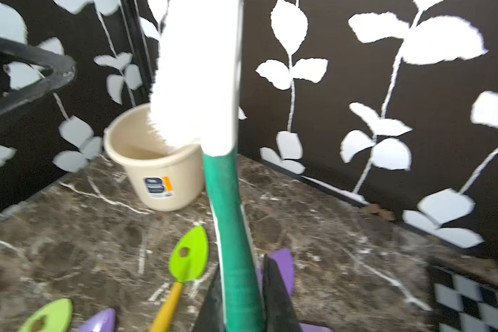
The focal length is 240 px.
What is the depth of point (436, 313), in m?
0.40
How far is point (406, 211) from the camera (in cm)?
56.5
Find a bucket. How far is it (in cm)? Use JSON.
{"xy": [166, 176], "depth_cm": 47.6}
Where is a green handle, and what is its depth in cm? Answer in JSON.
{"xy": [244, 316], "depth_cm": 6.5}
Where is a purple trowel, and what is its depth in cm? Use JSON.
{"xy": [98, 326], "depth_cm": 39.5}
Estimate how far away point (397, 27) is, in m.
0.41
